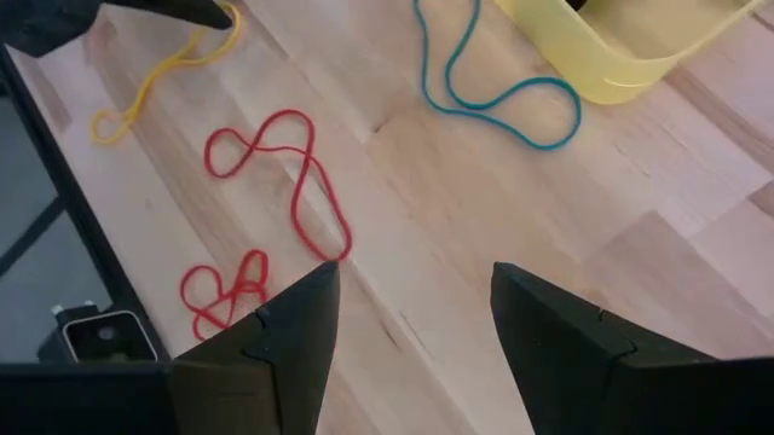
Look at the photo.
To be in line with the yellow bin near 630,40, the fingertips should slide 10.9 cm right.
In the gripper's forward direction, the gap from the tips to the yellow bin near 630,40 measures 11.2 cm.
